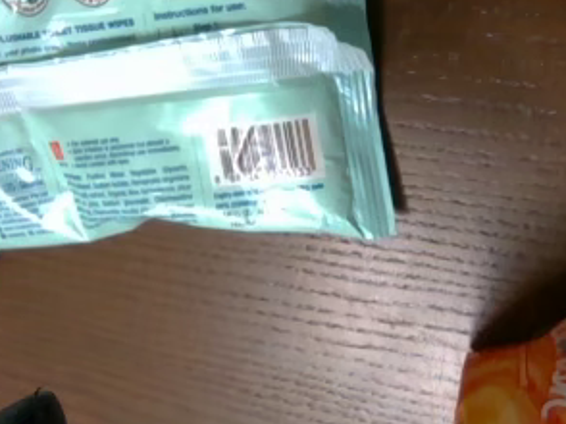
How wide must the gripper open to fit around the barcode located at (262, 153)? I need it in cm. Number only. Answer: 1.5
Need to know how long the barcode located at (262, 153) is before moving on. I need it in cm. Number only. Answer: 2.8
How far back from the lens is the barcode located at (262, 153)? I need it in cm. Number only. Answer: 15.3
